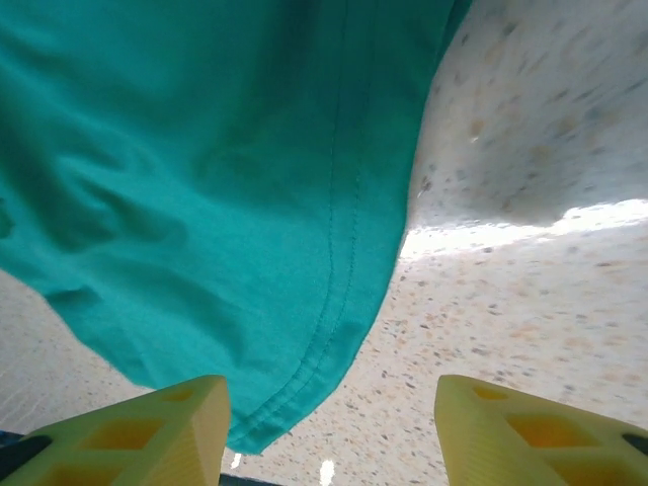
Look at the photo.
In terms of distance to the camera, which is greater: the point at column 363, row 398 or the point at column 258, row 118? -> The point at column 363, row 398
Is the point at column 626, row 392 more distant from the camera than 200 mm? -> No
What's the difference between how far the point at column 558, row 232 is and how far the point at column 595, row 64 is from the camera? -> 23 mm
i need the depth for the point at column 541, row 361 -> 134 mm
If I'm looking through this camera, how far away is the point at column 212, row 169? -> 113 mm
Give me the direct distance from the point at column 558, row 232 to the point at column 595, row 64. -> 43 mm
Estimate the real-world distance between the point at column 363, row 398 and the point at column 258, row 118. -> 135 mm
